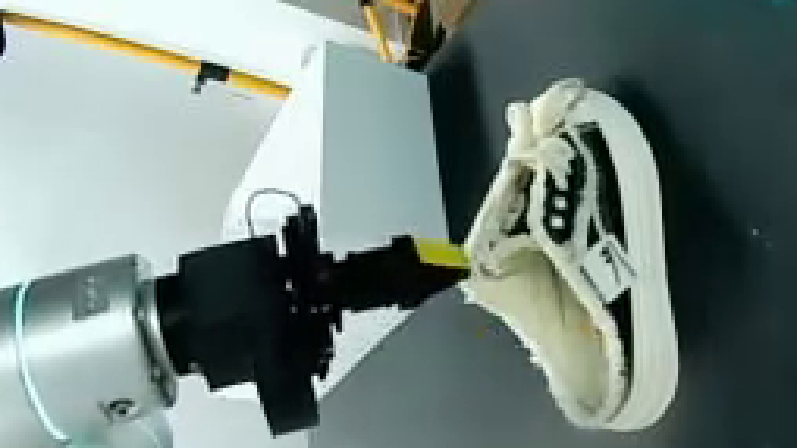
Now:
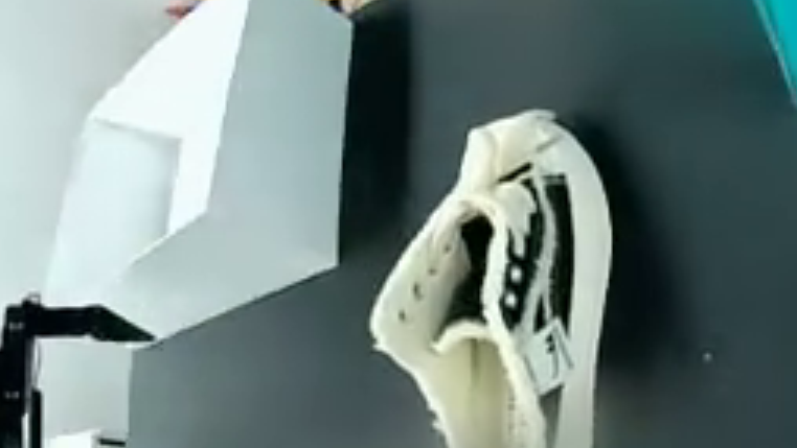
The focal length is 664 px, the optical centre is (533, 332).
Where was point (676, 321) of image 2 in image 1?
[723, 215]
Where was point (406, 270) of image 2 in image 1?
[480, 233]
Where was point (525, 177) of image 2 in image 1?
[561, 131]
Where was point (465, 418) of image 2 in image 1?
[557, 349]
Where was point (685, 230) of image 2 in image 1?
[713, 136]
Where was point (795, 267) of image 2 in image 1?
out of view
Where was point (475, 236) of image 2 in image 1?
[533, 194]
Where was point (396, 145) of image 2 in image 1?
[480, 160]
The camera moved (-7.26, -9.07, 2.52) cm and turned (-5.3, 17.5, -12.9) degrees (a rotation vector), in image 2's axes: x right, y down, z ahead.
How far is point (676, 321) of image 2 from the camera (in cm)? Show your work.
In image 1: (723, 215)
Lens distortion: small
With the camera's turn undone = (723, 215) rotated by (5.3, -17.5, 12.9) degrees = (546, 179)
Parallax in y = 179 - 321 = -142 px
Pixels from centre = 179 - 332 = -153 px
Depth = (focal length * move down - pixels from centre * move ahead) / parallax = (664 * (-9.07) - (-153) * 2.52) / (-142) = (-6022.48 - (-385.56)) / (-142) = -5636.92 / (-142) = 39.7 cm
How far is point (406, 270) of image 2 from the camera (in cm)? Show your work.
In image 1: (480, 233)
Lens distortion: small
With the camera's turn undone = (480, 233) rotated by (5.3, -17.5, 12.9) degrees = (296, 125)
Parallax in y = 125 - 270 = -145 px
Pixels from centre = 125 - 332 = -207 px
Depth = (focal length * move down - pixels from centre * move ahead) / parallax = (664 * (-9.07) - (-207) * 2.52) / (-145) = (-6022.48 - (-521.64)) / (-145) = -5500.84 / (-145) = 37.9 cm
